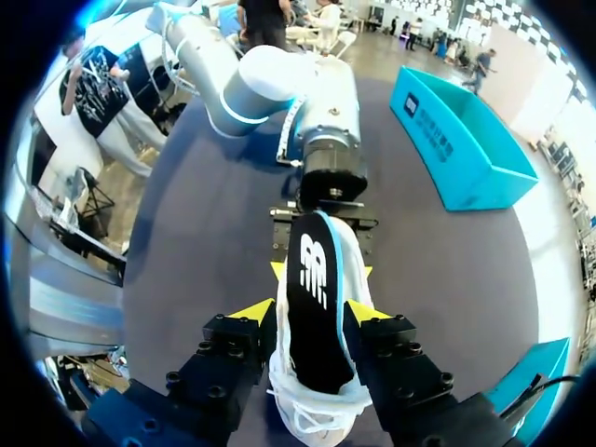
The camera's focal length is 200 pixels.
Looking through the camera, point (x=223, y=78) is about 8.8 in away.
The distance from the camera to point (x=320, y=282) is 6.0 in.
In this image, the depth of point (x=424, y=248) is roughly 11.2 in.
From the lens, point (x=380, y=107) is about 17.9 in away.
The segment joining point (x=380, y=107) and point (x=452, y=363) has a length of 24.5 in.
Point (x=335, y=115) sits 8.9 in from the camera.
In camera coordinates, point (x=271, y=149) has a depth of 14.3 in.
